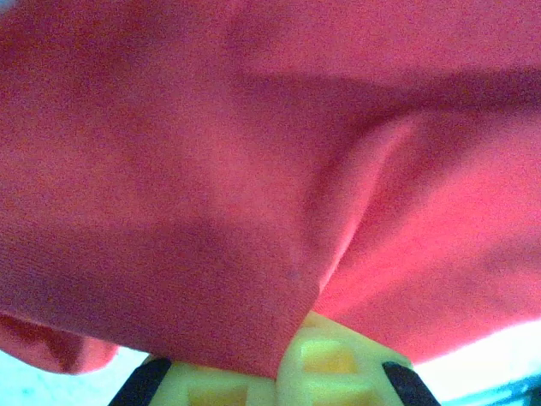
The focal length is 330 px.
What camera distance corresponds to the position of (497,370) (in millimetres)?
318

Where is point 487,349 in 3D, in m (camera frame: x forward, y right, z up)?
(0.304, 0.200, -0.135)

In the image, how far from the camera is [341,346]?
0.069m

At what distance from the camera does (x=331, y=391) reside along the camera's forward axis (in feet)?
0.188

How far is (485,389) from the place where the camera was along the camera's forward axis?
1.041 feet

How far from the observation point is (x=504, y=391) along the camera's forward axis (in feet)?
1.085

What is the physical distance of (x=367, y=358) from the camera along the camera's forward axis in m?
0.063

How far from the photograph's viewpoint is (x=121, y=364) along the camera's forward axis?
181 millimetres

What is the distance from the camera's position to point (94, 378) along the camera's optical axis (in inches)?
6.99

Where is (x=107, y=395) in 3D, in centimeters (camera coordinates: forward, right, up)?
(18.2, -9.0, -10.6)

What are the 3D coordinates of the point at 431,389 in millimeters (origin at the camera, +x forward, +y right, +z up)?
(288, 141, -162)

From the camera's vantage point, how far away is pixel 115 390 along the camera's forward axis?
183 millimetres
